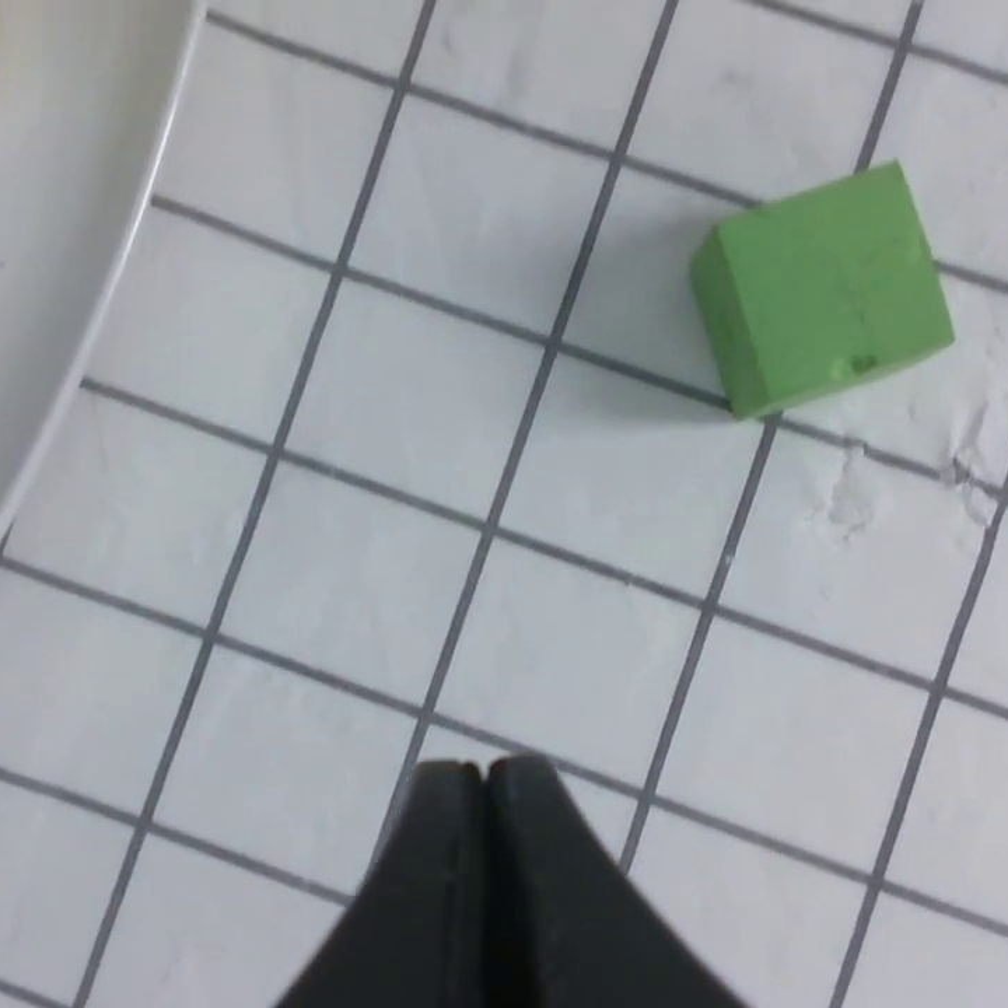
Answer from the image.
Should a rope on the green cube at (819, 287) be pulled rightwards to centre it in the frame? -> No
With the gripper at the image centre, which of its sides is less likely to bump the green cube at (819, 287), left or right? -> Left
